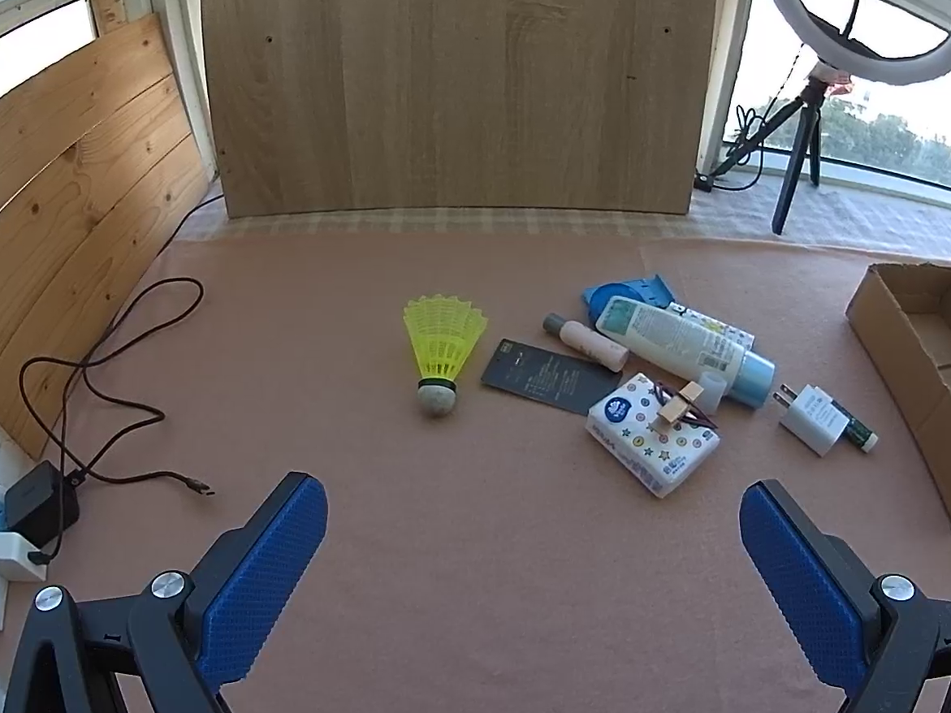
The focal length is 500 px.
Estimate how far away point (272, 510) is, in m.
0.09
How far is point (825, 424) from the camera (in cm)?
32.6
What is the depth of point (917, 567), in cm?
25.8
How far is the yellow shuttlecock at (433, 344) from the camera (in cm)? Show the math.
Real size: about 7.0 cm
Opposite edges: (416, 388), (453, 297)
Apparent size = sqrt((453 - 416)^2 + (388 - 297)^2) = 98 px
Depth = focal length * real size / apparent size = 500 * 7.0 / 98 = 35.7 cm
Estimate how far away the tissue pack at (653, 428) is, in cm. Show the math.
Real size: about 5.7 cm
Opposite edges: (621, 463), (682, 398)
Apparent size = sqrt((682 - 621)^2 + (463 - 398)^2) = 89 px
Depth = focal length * real size / apparent size = 500 * 5.7 / 89 = 32.0 cm
